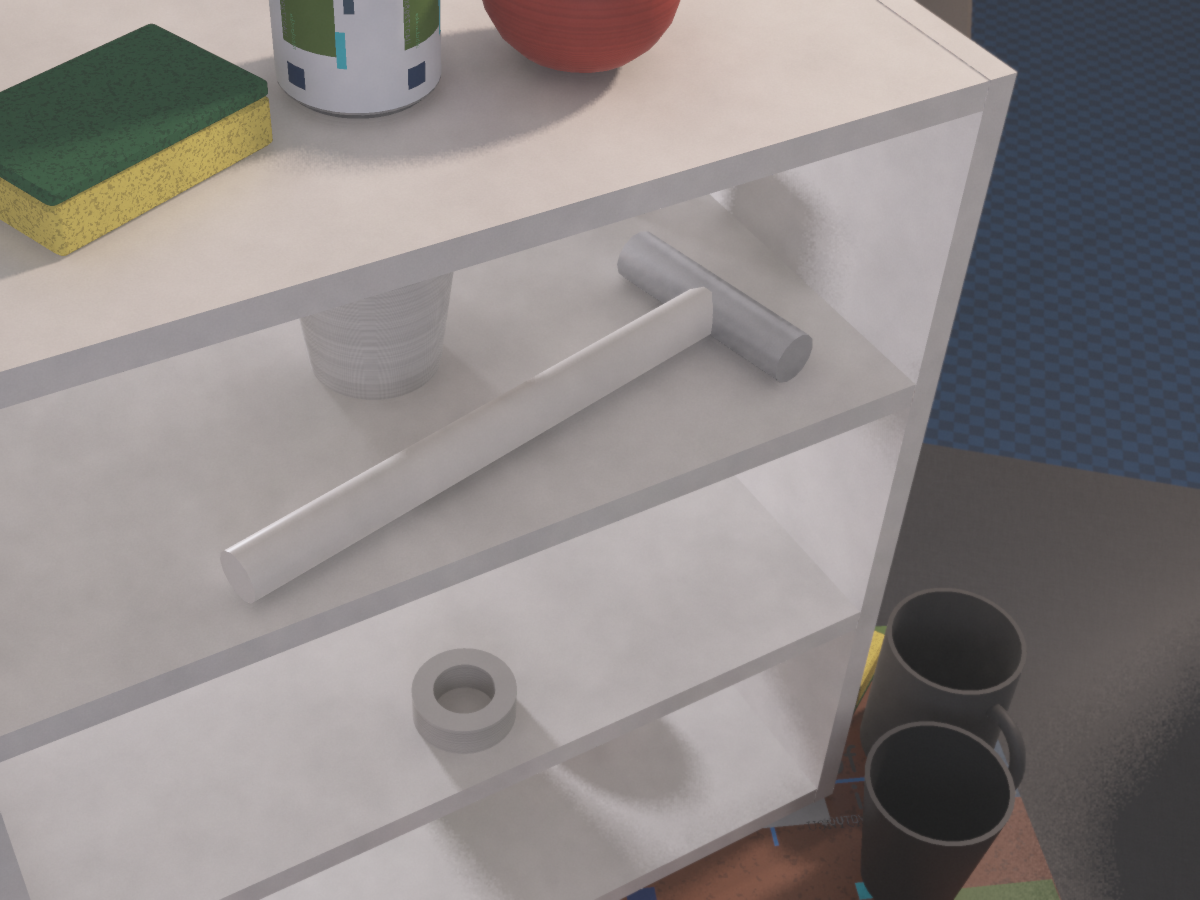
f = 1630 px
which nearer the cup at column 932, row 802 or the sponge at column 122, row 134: The sponge
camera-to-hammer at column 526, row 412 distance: 73.7 centimeters
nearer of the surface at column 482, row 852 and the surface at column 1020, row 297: The surface at column 482, row 852
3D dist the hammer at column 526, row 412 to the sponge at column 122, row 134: 23.3 centimeters
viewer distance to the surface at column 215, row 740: 82.9 centimeters
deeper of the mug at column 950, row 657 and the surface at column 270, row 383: The mug at column 950, row 657
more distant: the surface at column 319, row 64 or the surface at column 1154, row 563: The surface at column 1154, row 563
